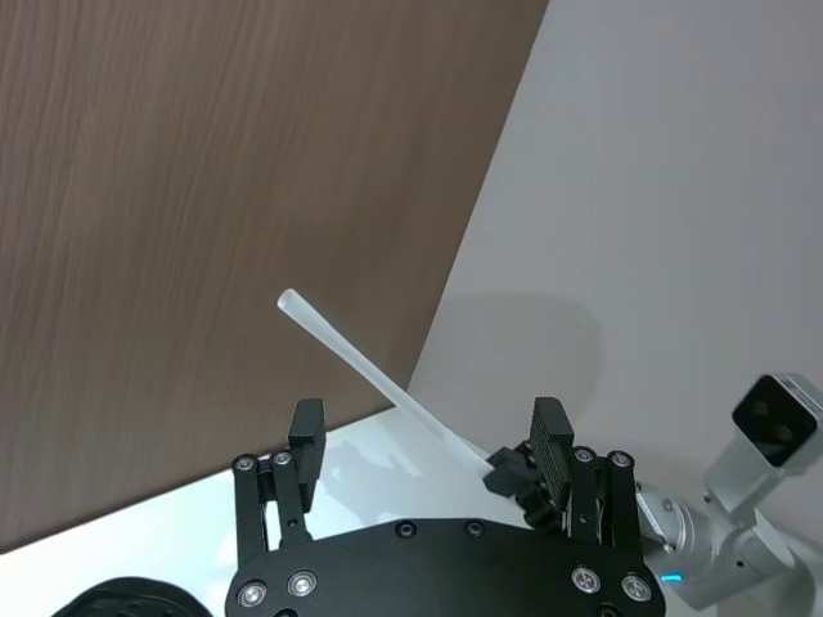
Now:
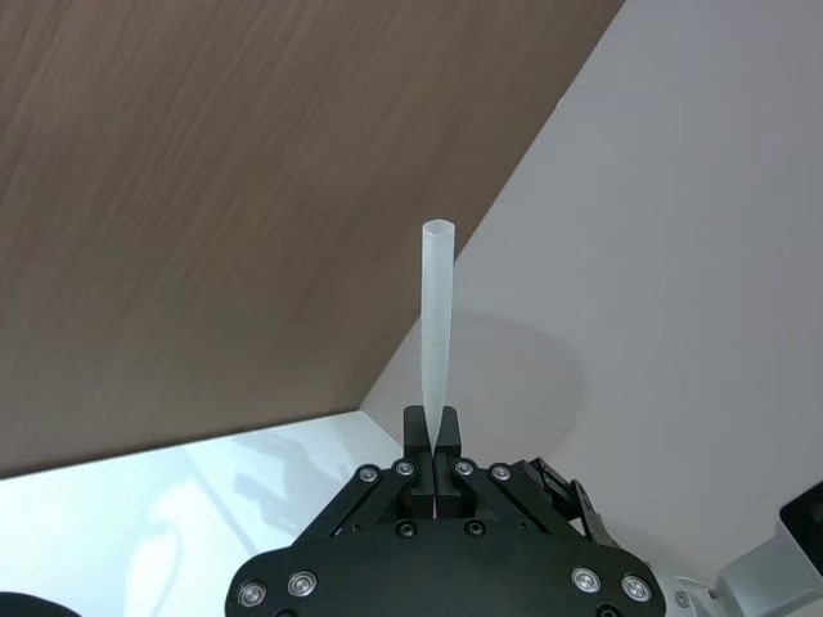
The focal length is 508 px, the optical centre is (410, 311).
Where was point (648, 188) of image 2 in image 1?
[617, 145]
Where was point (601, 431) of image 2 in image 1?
[622, 379]
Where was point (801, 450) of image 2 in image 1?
[811, 359]
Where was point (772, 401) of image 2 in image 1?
[774, 319]
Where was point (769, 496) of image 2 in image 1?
hidden
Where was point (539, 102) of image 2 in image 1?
[498, 90]
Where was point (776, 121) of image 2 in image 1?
[721, 55]
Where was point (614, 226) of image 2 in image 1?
[593, 188]
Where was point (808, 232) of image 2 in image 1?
[773, 152]
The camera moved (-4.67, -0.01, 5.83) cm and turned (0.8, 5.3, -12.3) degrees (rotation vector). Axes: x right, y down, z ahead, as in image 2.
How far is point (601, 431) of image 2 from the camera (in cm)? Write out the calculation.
Match in image 1: (622, 379)
Lens distortion: small
Without the rotation = (622, 379) rotated by (-0.8, -5.3, 12.3) degrees = (550, 421)
Shift in x = 550 − 601 = -51 px
Pixels from centre = 550 − 410 = 140 px
Depth = (focal length × move right − pixels from centre × move ahead) ÷ shift = (508 × (-4.67) − 140 × 5.83) ÷ (-51) = (-2372.36 − 816.2) ÷ (-51) = -3188.56 ÷ (-51) = 62.5 cm
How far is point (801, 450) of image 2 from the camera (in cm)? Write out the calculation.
Match in image 1: (811, 359)
Lens distortion: small
Without the rotation = (811, 359) rotated by (-0.8, -5.3, 12.3) degrees = (722, 437)
Shift in x = 722 − 801 = -79 px
Pixels from centre = 722 − 410 = 312 px
Depth = (focal length × move right − pixels from centre × move ahead) ÷ shift = (508 × (-4.67) − 312 × 5.83) ÷ (-79) = (-2372.36 − 1818.96) ÷ (-79) = -4191.32 ÷ (-79) = 53.1 cm
